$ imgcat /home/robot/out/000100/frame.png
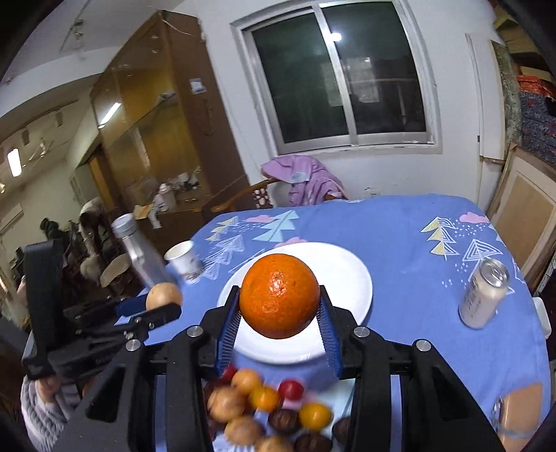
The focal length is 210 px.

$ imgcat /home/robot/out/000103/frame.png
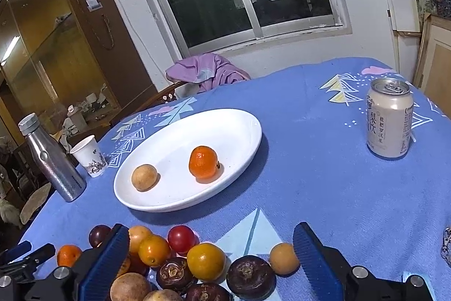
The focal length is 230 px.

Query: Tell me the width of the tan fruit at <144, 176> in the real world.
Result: Around 4.6 centimetres.
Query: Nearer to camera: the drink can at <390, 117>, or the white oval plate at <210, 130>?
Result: The drink can.
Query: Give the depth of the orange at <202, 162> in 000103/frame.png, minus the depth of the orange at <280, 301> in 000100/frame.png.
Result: 20.2 centimetres.
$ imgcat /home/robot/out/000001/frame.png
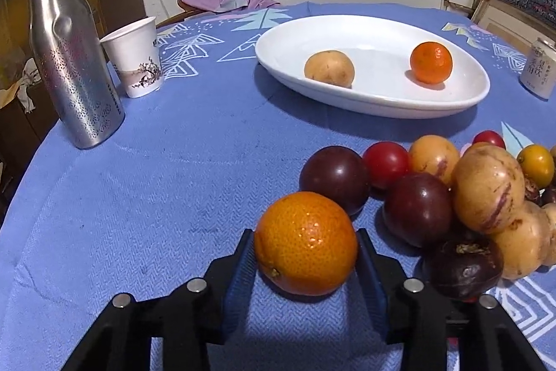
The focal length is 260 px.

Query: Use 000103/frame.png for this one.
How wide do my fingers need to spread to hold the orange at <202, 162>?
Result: Around 4.1 centimetres.
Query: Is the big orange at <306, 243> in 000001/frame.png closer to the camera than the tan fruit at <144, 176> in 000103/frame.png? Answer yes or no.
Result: Yes.
